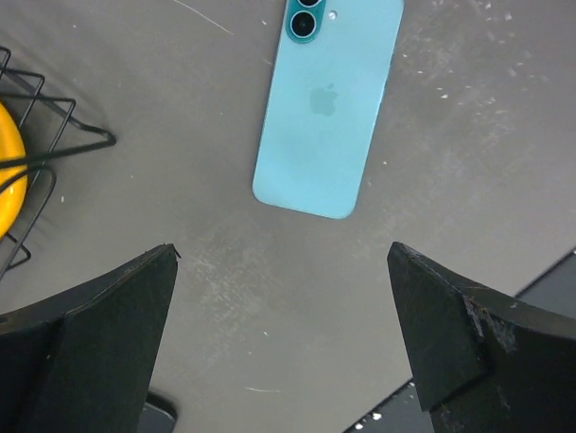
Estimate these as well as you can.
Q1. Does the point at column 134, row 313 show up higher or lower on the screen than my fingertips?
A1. In the 2D image, the point at column 134, row 313 appears lower than the fingertips.

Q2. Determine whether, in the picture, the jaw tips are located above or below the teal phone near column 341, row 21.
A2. The jaw tips appear below the teal phone near column 341, row 21 in the picture.

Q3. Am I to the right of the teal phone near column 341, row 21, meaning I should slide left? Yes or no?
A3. No

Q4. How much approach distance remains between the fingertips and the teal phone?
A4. The teal phone is 5.9 inches ahead.

